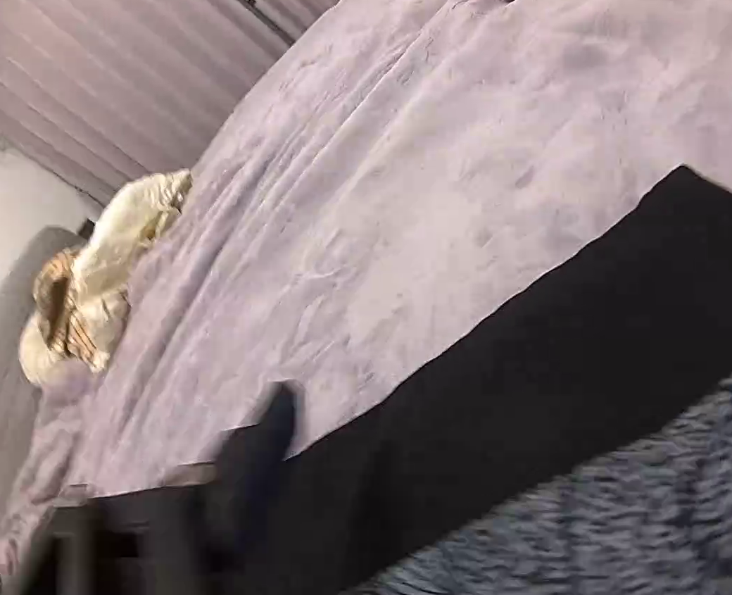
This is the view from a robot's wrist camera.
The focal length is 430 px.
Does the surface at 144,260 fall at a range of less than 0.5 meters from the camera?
no

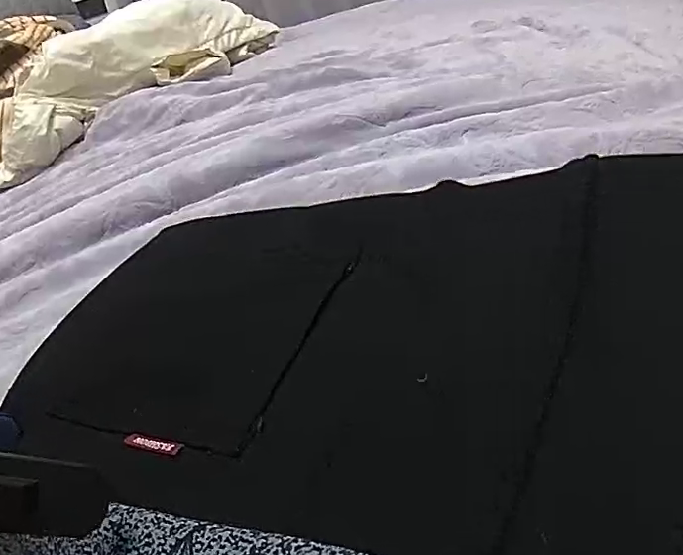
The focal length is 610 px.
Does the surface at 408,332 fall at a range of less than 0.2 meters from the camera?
yes

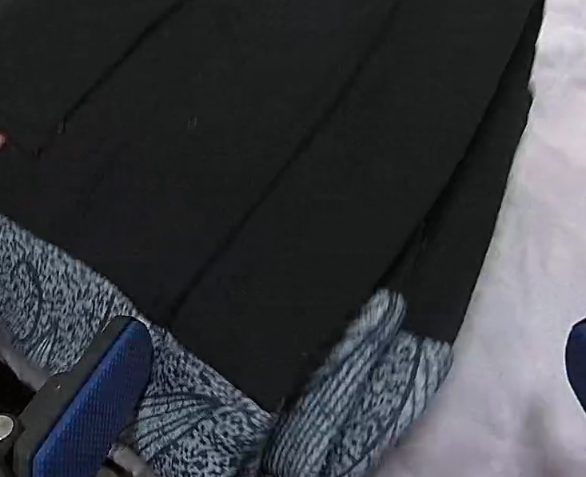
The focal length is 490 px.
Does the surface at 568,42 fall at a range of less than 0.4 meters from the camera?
yes

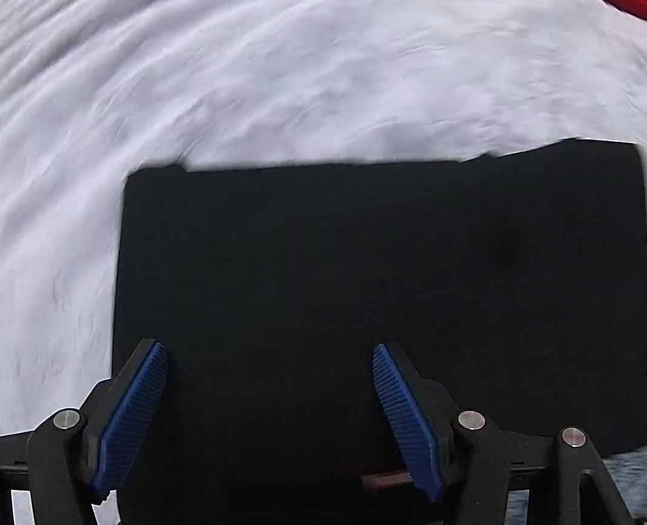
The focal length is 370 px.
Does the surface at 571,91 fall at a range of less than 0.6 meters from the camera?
yes

